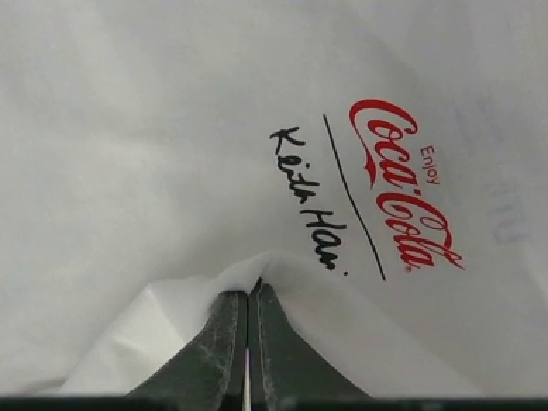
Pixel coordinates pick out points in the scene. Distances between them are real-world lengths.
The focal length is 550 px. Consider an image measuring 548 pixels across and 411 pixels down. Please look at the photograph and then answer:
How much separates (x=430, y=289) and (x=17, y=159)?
17.1 cm

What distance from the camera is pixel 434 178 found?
0.180m

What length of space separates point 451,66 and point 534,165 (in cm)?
3.9

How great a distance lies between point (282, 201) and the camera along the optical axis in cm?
19.7

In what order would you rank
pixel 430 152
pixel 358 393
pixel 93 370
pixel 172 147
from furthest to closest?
pixel 93 370 > pixel 172 147 > pixel 430 152 > pixel 358 393

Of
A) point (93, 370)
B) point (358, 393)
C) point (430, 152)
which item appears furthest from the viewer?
point (93, 370)

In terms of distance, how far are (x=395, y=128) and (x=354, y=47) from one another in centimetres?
2.9

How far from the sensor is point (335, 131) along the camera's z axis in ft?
0.608

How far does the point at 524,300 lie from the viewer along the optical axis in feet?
0.594

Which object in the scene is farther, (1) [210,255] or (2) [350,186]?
(1) [210,255]

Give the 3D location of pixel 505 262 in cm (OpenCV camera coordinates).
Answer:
(7.5, 1.9, 18.0)

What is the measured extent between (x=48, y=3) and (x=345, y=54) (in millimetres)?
113

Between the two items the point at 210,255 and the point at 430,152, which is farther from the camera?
the point at 210,255

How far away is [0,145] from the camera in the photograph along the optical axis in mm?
226

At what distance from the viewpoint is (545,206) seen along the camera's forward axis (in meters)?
0.172

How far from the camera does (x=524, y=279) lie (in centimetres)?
17.9

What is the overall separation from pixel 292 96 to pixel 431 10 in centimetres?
5.0

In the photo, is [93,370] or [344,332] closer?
[344,332]

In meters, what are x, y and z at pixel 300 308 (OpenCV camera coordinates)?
(0.009, 0.036, 0.190)

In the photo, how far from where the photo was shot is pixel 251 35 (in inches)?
7.30

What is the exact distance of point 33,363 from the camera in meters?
0.252

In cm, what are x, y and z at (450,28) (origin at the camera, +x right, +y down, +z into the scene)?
(5.3, -5.3, 16.8)

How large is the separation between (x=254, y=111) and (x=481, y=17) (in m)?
0.077
